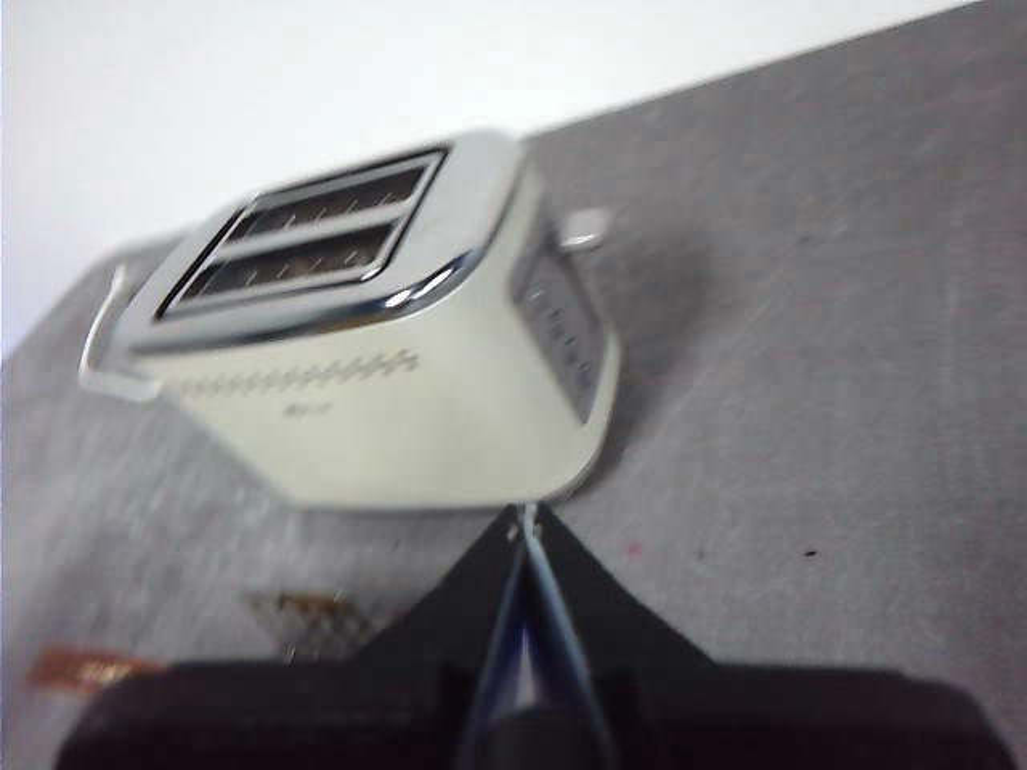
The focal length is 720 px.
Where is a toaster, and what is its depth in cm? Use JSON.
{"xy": [382, 328], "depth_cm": 32.3}
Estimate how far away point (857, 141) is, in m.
0.55
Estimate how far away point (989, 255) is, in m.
0.43
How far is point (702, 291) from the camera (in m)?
0.51
